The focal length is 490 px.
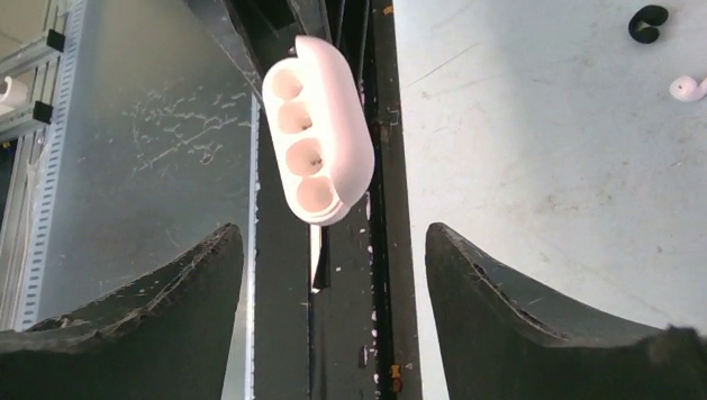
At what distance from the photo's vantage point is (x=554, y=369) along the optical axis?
64 mm

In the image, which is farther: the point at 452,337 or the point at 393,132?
the point at 393,132

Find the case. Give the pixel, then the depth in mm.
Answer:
[317, 128], 167 mm

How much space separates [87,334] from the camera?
69 millimetres

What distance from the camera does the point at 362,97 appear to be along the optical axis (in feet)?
1.46

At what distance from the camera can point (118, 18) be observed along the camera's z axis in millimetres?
665

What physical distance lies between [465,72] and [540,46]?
0.06 meters

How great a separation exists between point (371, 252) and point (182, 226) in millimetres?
223

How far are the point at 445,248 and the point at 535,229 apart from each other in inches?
9.95

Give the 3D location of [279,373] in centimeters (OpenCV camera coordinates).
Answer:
(-6.4, 14.7, 41.6)

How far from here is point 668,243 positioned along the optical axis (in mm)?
315

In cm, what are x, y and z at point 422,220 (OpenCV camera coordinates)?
(5.5, 1.6, 39.4)

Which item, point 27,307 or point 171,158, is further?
point 27,307

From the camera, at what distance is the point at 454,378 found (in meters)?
0.12

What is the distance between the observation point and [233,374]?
43.9cm

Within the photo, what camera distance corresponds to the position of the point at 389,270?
0.40 meters

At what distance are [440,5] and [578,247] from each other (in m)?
0.24

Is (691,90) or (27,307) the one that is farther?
(27,307)
